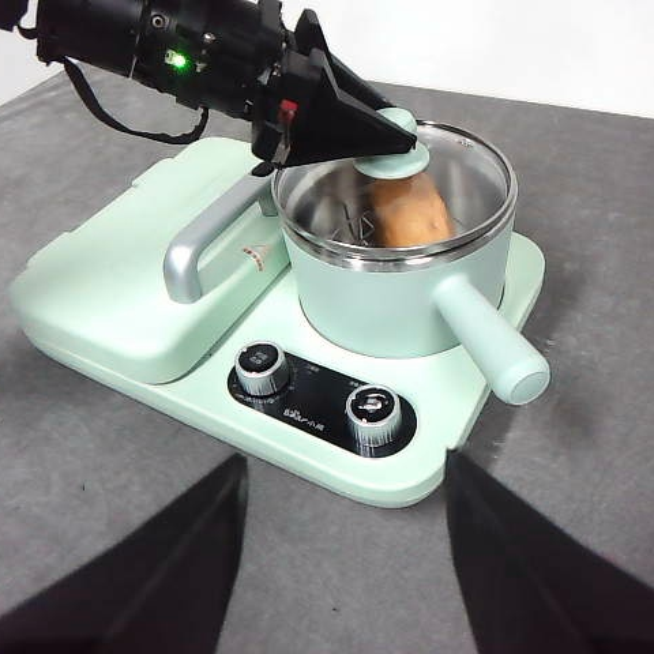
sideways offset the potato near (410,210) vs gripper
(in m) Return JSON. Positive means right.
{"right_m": 0.044}
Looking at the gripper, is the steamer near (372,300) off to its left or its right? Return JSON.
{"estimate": "right"}
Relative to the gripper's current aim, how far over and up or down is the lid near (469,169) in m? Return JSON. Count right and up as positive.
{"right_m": 0.086, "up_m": 0.020}
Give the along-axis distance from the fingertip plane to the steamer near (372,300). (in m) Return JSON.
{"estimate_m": 0.248}
